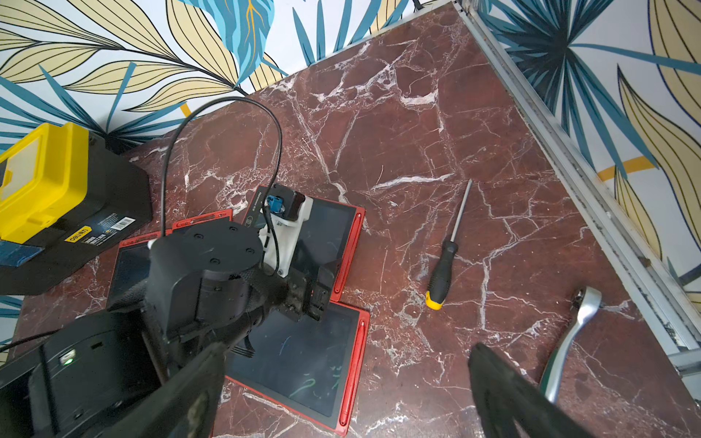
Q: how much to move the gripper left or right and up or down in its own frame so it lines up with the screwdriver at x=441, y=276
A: 4.9 in to the right; 4.8 in down
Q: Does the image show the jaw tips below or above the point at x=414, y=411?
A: Above
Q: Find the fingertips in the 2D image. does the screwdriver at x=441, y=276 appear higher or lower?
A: Higher
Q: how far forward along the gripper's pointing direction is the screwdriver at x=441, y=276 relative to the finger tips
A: Roughly 7.6 in
